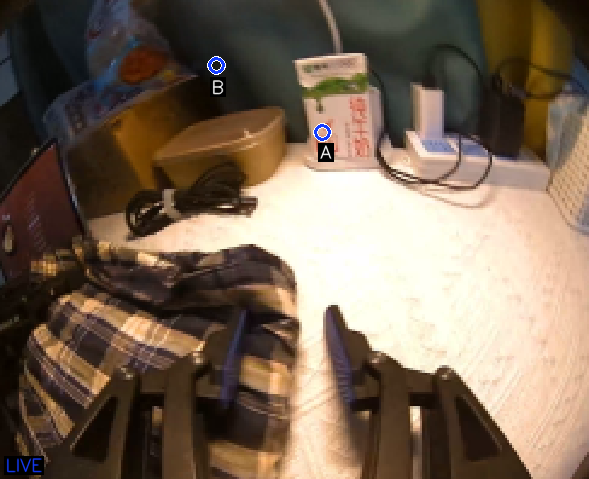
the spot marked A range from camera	0.217 m.
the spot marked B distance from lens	0.251 m.
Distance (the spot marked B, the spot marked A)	0.192 m.
